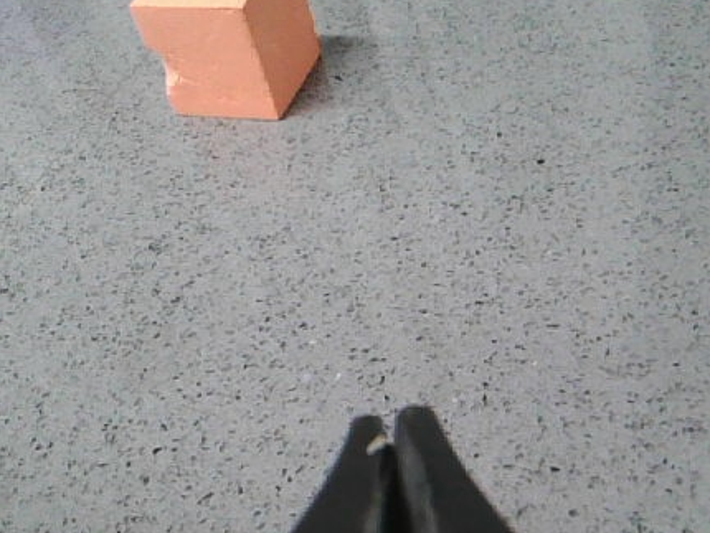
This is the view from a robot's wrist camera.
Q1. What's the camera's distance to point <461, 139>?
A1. 36.3 centimeters

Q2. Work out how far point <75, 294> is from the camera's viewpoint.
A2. 34.0 centimeters

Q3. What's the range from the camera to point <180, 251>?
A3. 34.6 centimeters

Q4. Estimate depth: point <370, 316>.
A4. 30.1 centimeters

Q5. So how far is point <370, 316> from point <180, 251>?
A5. 9.4 centimeters

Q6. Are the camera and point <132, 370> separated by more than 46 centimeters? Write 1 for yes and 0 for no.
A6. 0

